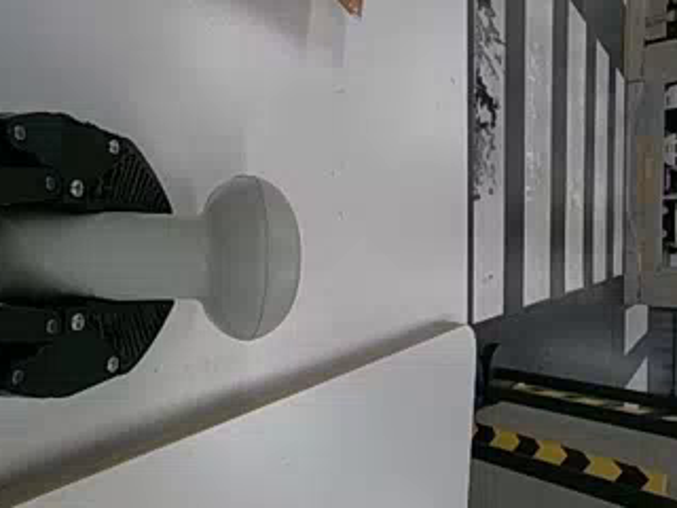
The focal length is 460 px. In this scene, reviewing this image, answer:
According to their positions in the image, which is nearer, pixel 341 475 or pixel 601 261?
pixel 341 475

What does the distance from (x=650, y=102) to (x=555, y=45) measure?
149.77 inches

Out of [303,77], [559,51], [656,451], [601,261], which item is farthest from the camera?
[601,261]

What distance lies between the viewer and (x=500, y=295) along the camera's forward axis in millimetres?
2611

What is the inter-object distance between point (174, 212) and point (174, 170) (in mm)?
22

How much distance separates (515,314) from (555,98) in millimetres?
1636

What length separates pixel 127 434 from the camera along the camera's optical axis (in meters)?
0.218

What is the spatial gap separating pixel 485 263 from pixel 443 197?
6.873 feet

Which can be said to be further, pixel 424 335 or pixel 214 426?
pixel 424 335

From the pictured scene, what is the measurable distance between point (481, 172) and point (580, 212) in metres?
2.051

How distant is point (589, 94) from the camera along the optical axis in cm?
408.7

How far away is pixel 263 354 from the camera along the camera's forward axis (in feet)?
0.931

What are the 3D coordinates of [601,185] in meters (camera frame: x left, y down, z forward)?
(-2.534, -0.665, 4.550)

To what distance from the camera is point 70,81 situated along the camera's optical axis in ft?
0.639

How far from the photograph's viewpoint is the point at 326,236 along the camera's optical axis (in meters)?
0.326

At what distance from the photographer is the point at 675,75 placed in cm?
548.5

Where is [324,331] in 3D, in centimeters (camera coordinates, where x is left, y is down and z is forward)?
(1.0, 5.5, 32.7)

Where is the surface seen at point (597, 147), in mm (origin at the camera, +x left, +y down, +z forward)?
(-2393, -992, 4363)

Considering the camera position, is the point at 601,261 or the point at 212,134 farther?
the point at 601,261

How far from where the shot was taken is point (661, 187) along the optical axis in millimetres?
6599

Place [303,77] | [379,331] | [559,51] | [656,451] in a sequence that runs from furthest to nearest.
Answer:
1. [559,51]
2. [656,451]
3. [379,331]
4. [303,77]

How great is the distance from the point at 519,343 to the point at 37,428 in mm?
2993

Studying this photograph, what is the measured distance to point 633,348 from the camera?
6.270 metres
